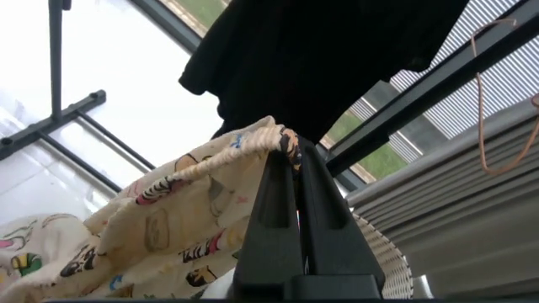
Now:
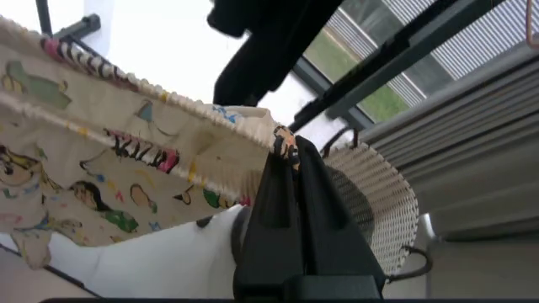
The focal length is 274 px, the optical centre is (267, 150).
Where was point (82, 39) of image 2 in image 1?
[87, 113]
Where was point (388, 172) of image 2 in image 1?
[383, 240]
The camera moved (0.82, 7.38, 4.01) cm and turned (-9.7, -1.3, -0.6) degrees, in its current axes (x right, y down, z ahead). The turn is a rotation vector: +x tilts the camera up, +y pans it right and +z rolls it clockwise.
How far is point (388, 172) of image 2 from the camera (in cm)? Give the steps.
In image 1: (383, 240)
Lens distortion: small
Corrected for the turn = (383, 240) rotated by (9.7, 1.3, 0.6) degrees = (385, 193)
Disparity in y = 193 - 172 = 21 px
Pixels from centre = 193 - 150 = 43 px
Depth = (focal length × move down - pixels from centre × move ahead) / disparity = (274 × 7.38 - 43 × 4.01) / 21 = (2022.12 - 172.43) / 21 = 1849.69 / 21 = 88.1 cm
